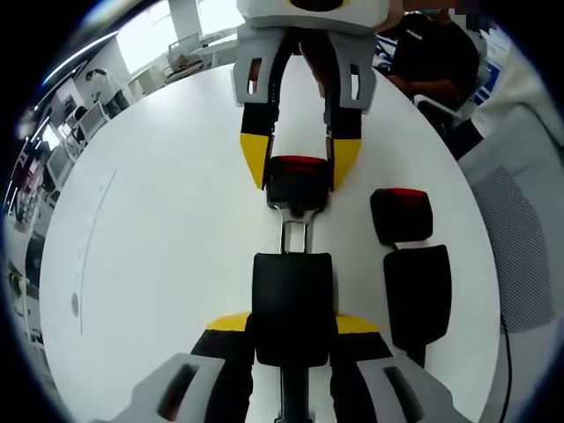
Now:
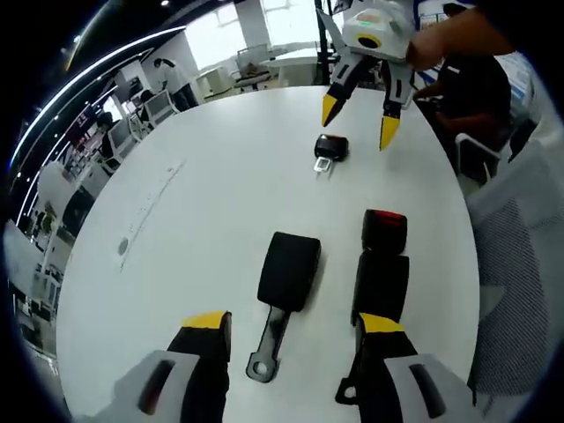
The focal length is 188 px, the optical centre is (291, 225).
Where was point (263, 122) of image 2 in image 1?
[200, 102]
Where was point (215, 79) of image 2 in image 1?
[147, 80]
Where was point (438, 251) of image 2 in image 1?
[454, 225]
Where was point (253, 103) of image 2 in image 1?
[186, 87]
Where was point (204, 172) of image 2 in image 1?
[134, 181]
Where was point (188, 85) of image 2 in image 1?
[120, 91]
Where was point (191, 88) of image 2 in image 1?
[123, 94]
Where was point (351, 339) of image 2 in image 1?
hidden
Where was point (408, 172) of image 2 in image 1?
[394, 133]
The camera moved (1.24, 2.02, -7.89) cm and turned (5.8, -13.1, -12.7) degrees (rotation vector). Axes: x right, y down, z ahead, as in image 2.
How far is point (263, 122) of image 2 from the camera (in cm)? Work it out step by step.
Same point in image 1: (200, 102)
Lens distortion: too large to triangulate
Estimated depth ≈ 38.8 cm
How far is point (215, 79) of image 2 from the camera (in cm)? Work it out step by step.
Same point in image 1: (147, 80)
Lens distortion: too large to triangulate
Estimated depth ≈ 253.4 cm
